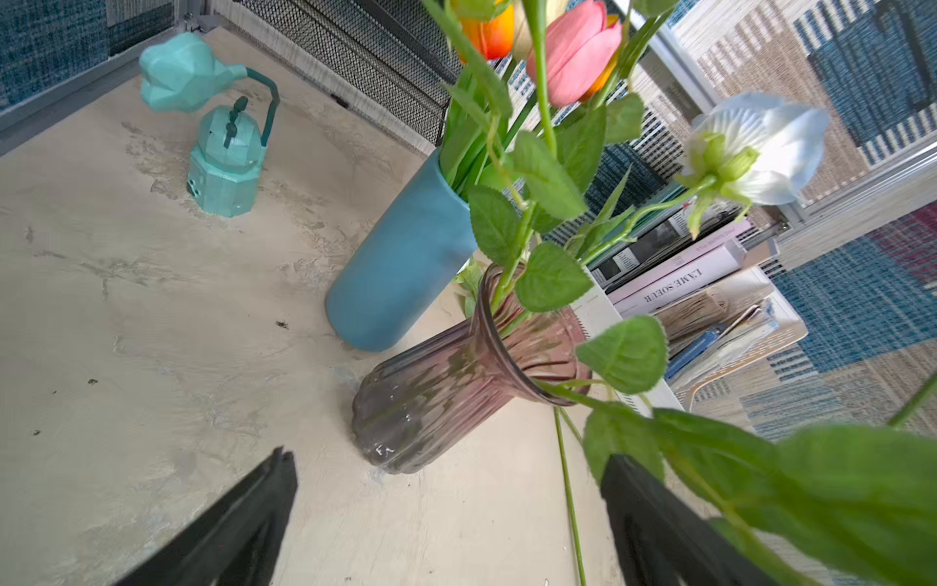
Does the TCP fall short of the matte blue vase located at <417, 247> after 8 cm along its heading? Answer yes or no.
yes
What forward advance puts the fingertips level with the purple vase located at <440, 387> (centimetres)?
11.6 cm
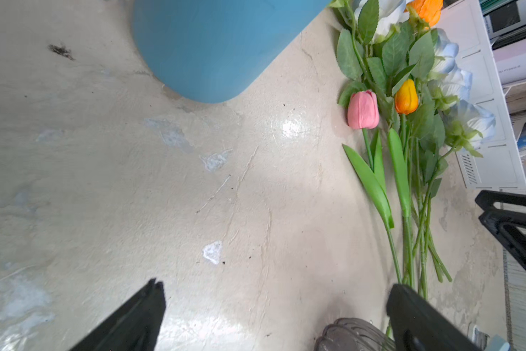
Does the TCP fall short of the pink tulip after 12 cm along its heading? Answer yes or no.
yes
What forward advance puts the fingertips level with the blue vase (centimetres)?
6.2 cm
